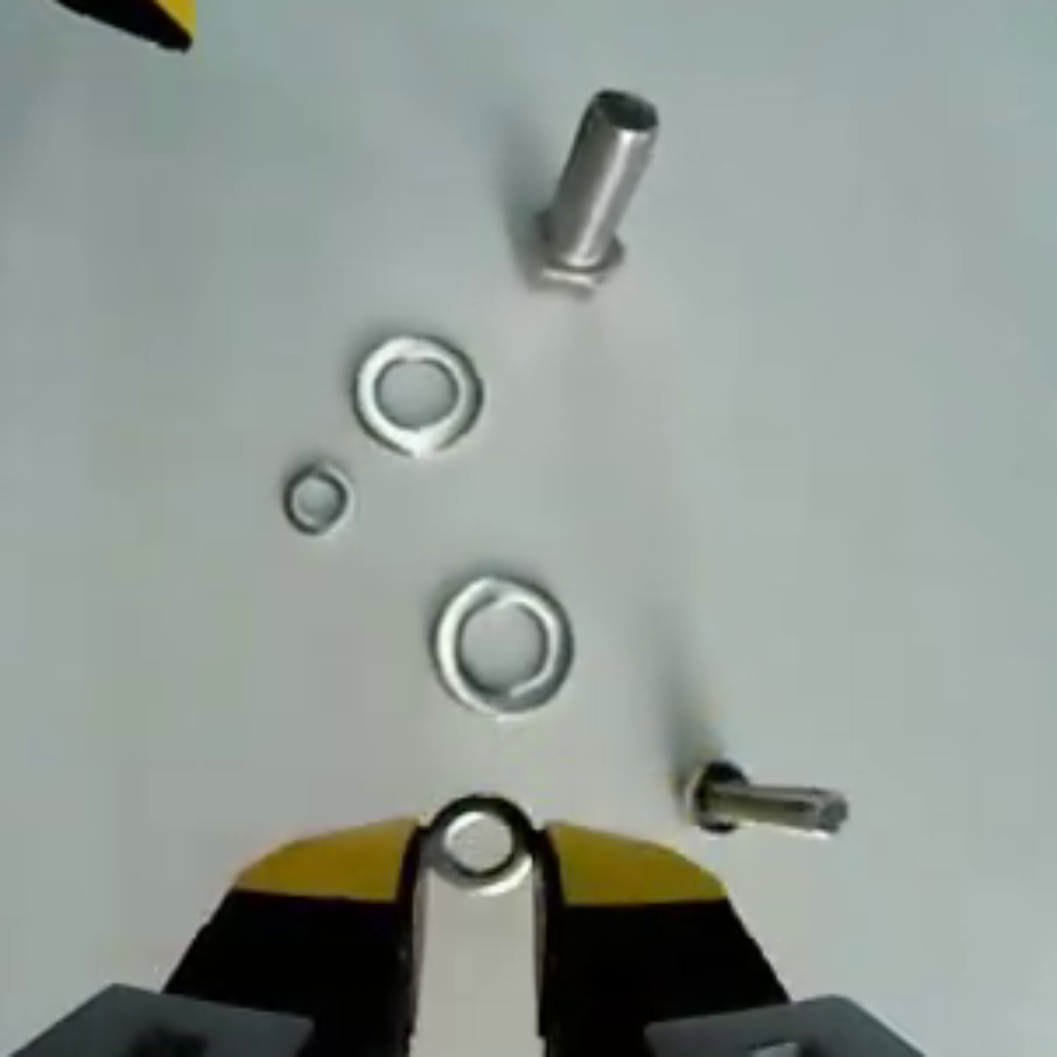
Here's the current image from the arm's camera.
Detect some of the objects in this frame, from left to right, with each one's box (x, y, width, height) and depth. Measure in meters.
1. silver metal bolt: [536, 91, 122, 203], 0.165 m
2. silver metal bolt: [682, 760, 168, 76], 0.159 m

